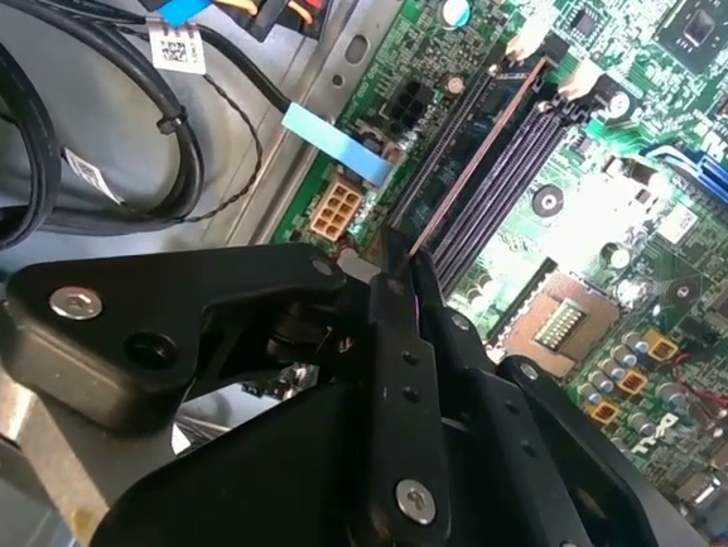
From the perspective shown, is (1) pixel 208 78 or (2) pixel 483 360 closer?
(2) pixel 483 360

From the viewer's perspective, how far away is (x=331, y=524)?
63 millimetres

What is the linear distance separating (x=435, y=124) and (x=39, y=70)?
0.129 meters

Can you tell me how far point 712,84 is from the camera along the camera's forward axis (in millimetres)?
167

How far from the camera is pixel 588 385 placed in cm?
21.3

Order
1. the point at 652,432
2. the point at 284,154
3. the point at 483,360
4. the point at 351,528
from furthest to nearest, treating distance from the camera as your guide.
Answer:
the point at 652,432 > the point at 284,154 > the point at 483,360 > the point at 351,528

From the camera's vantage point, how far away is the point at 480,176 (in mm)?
168

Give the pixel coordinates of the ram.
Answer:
[472,162]

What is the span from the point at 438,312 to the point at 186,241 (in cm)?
10.7

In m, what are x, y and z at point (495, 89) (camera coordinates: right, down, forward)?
(0.040, -0.056, 0.150)

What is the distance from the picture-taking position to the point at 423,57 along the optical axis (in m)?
0.156

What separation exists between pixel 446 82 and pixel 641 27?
0.227ft

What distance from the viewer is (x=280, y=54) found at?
0.537ft

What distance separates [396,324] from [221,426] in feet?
0.468

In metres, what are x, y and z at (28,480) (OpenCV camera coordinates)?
(-0.048, 0.030, 0.072)

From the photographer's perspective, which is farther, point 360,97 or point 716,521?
point 716,521

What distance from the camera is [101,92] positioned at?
167mm

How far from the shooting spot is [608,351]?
0.683 feet
